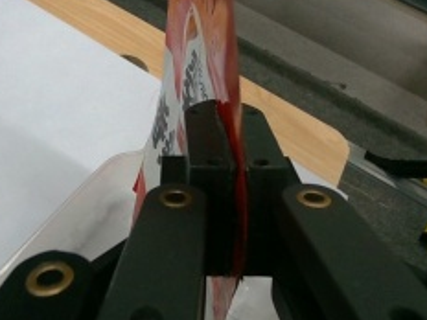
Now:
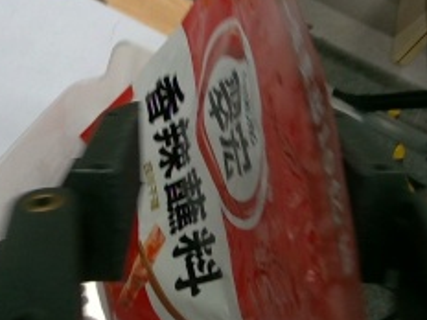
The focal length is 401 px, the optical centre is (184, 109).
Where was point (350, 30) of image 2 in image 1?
[385, 92]
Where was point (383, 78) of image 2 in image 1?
[419, 143]
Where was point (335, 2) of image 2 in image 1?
[370, 63]
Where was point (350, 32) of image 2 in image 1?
[385, 94]
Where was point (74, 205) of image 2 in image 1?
on the gripper
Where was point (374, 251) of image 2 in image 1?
on the gripper
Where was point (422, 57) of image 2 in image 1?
out of view
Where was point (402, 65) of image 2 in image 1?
out of view
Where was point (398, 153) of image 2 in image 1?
out of view
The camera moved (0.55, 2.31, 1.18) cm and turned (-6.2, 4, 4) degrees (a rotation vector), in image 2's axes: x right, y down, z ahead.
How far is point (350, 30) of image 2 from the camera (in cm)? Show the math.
Match in image 1: (385, 92)
Lens distortion: small
Without the rotation = (385, 92) rotated by (6.2, -4, -4) degrees = (350, 37)
Disparity in y = 37 - 30 = 7 px, too small to triangulate
Estimated depth ≈ 146.7 cm
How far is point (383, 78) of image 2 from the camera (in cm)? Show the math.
Match in image 1: (419, 143)
Lens distortion: small
Without the rotation = (419, 143) rotated by (6.2, -4, -4) degrees = (383, 84)
Disparity in y = 84 - 78 = 6 px, too small to triangulate
Estimated depth ≈ 135.4 cm
